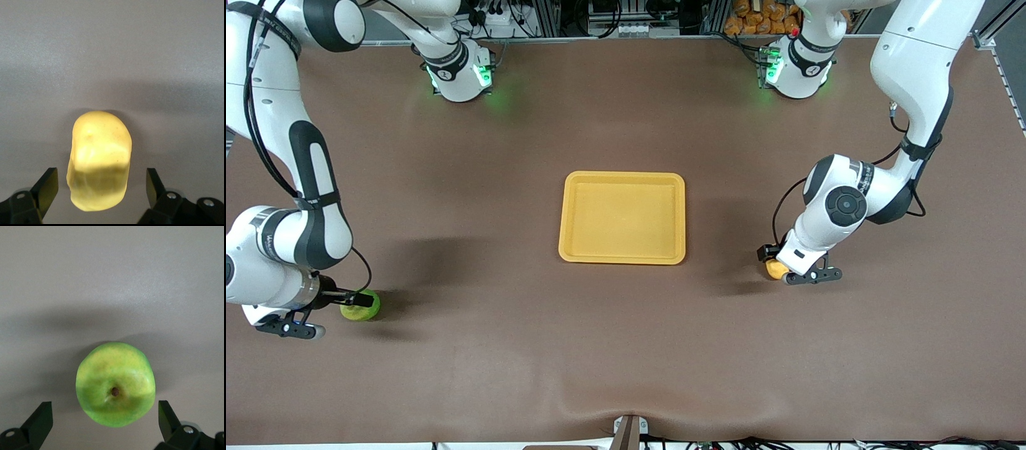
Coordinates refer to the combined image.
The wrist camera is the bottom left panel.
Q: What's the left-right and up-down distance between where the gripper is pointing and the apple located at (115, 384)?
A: Right 1 cm; up 2 cm
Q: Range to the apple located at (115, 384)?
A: ~16 cm
